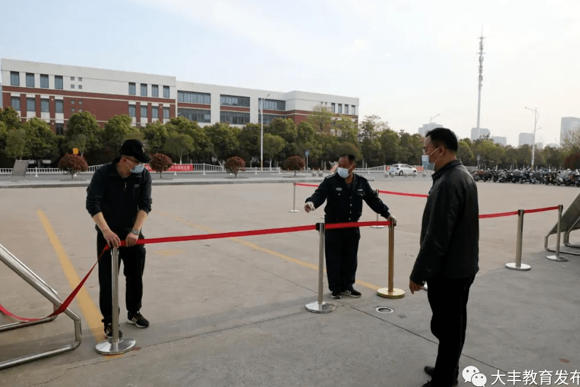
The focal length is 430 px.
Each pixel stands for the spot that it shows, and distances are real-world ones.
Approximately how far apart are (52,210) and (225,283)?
9967 mm

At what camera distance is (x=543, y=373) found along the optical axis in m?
3.48

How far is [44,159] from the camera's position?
50.5 metres

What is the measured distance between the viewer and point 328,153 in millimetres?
65209

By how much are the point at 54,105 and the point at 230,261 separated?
227ft

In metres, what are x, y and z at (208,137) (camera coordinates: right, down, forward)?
(-10.53, -7.24, 56.11)

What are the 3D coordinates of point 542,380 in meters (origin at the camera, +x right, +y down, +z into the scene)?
(1.97, 1.45, 3.37)

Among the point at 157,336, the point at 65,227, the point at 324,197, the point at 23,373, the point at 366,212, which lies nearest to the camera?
the point at 23,373

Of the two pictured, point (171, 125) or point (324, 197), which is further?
point (171, 125)

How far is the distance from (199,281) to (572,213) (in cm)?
687

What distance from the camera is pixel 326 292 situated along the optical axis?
556 cm

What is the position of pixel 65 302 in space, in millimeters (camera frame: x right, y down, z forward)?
(-1954, 951, 3774)

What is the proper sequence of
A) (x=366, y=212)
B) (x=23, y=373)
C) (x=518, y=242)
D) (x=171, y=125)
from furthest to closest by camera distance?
(x=171, y=125), (x=366, y=212), (x=518, y=242), (x=23, y=373)

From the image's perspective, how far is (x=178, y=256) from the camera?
24.4 feet

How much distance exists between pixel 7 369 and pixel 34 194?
18.0 metres

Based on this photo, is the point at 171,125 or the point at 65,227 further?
the point at 171,125

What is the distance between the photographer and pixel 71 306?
16.2 ft

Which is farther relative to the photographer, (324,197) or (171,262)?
(171,262)

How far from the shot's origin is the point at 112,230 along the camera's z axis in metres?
4.04

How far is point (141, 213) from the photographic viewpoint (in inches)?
161

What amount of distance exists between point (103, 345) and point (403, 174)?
165ft

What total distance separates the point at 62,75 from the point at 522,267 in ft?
239

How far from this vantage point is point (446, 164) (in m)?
3.08
